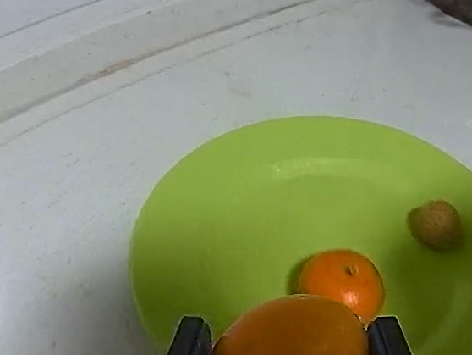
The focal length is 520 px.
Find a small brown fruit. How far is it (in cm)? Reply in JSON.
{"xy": [435, 224], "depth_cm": 28.8}
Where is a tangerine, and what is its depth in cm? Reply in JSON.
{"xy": [341, 280], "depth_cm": 24.0}
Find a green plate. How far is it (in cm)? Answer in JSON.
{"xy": [259, 207], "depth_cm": 31.3}
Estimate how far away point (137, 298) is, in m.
0.24
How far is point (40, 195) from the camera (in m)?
0.32
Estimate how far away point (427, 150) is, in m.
0.34
